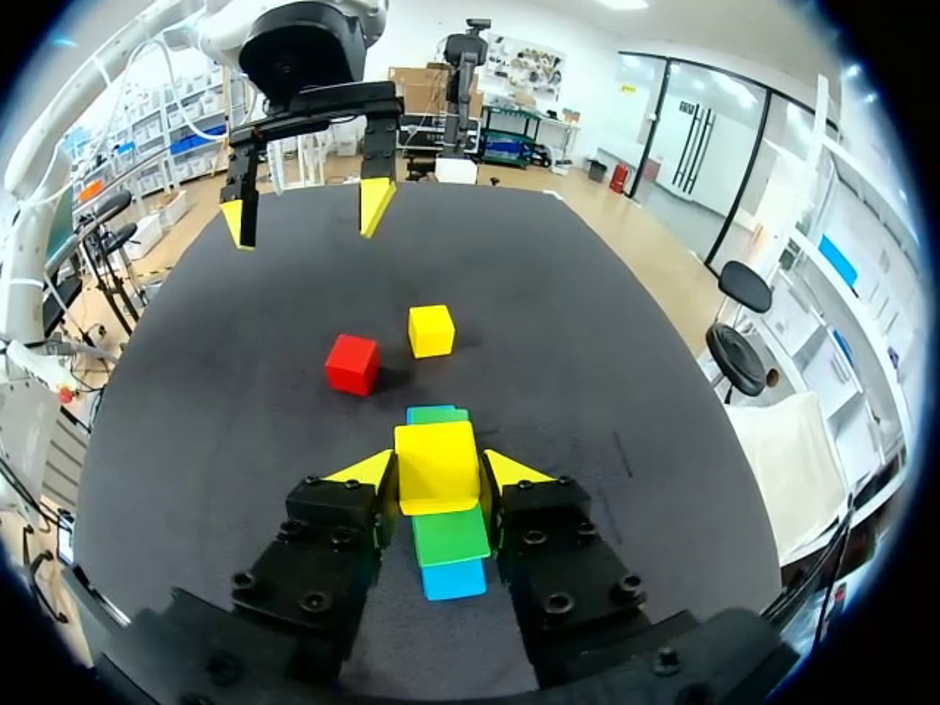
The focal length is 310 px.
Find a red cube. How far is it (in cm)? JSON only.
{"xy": [354, 356], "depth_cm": 21.0}
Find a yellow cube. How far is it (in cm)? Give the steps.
Position in the image: (432, 331)
Endpoints: (431, 306), (431, 356)
Apparent size = 356 - 306 = 50 px
Physical size ~ 4.0 cm
Depth = focal length * physical size / apparent size = 310 * 4.0 / 50 = 24.8 cm
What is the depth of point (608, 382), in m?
0.255
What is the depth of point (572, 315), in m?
0.313
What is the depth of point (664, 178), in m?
2.972
